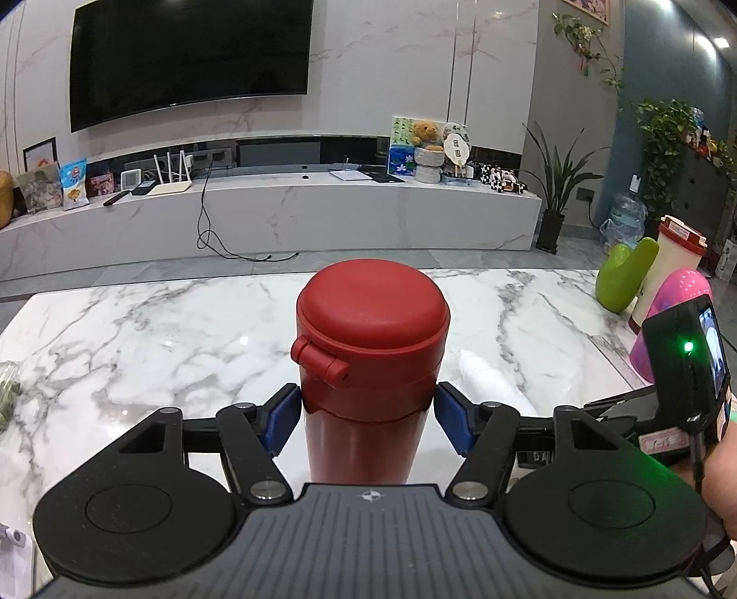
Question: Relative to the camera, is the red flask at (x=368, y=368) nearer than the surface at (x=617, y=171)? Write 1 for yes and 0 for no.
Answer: 1

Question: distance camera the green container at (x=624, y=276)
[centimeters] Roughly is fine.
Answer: 42

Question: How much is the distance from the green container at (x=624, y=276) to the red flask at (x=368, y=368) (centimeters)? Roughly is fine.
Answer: 50

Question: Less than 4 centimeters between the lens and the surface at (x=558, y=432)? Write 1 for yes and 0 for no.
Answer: 0

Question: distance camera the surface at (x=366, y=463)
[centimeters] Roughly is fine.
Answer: 13

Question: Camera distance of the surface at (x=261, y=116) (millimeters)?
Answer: 1332

